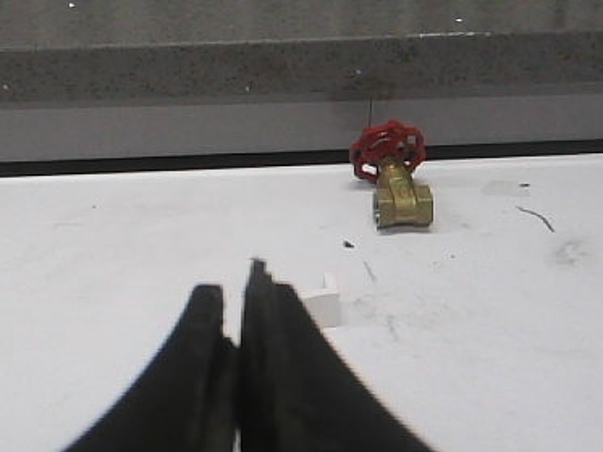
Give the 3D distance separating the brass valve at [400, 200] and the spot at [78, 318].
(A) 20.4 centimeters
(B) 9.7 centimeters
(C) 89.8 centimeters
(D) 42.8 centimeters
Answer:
(A) 20.4 centimeters
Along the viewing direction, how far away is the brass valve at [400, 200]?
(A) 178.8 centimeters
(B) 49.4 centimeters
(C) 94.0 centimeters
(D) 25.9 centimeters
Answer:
(B) 49.4 centimeters
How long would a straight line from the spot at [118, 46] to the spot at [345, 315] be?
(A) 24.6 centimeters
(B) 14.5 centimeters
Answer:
(A) 24.6 centimeters
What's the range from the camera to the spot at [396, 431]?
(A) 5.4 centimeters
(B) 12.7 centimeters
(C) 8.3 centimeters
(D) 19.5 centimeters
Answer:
(C) 8.3 centimeters
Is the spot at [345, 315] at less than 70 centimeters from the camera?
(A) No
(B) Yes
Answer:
(B) Yes
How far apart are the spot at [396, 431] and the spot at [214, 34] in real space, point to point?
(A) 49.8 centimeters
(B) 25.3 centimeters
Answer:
(A) 49.8 centimeters
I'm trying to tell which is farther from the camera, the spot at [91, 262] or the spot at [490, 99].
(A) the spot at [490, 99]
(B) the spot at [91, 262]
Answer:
(A) the spot at [490, 99]
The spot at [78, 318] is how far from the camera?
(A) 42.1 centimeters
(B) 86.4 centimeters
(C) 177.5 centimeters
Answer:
(A) 42.1 centimeters
